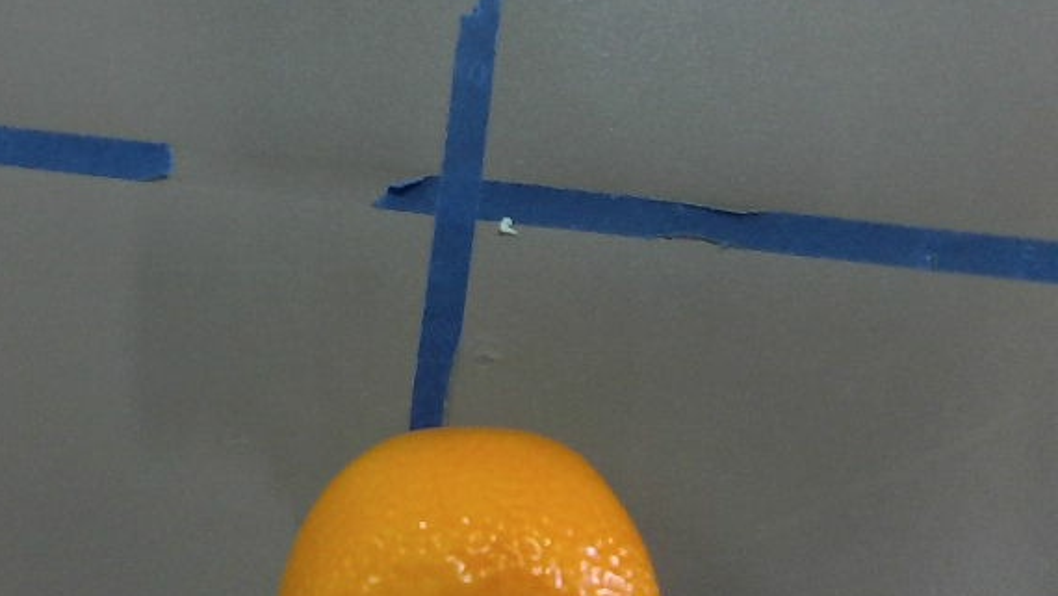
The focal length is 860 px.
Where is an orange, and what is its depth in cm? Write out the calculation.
Position in the image: (461, 537)
Endpoints: (297, 537), (639, 537)
Size in pixels = 639 - 297 = 342 px
Real size ~ 6.6 cm
Depth = focal length * real size / size in pixels = 860 * 6.6 / 342 = 16.6 cm
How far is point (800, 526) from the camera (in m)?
0.198
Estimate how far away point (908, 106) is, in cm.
20.7
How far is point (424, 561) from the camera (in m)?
0.151
